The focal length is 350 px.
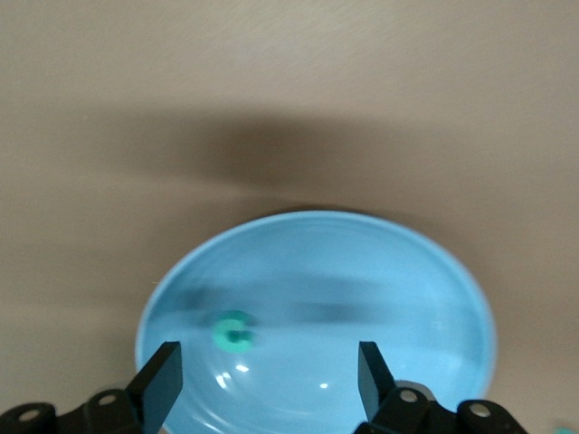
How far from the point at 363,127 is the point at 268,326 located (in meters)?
0.13

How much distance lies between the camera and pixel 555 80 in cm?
16.5

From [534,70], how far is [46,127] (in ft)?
0.78

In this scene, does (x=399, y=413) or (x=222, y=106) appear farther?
(x=222, y=106)

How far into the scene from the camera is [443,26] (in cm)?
15.6

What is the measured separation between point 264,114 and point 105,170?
0.09 meters

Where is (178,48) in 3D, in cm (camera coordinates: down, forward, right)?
(-7.9, 15.9, -5.2)

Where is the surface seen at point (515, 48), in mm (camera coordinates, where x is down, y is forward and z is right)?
(-80, 160, 103)

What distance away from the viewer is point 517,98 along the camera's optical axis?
168mm

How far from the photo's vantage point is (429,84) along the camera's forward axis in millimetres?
166

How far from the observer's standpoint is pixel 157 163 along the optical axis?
0.586 ft

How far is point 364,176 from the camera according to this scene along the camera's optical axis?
18.2 cm

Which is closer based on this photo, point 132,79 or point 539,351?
point 132,79

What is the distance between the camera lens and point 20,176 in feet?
0.59

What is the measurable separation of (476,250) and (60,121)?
231 mm

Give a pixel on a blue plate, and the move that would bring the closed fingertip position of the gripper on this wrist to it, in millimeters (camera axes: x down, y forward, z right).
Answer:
(390,262), offset (-39, 30, 65)

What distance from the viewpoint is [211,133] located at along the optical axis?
17.3cm

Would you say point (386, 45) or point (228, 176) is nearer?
point (386, 45)
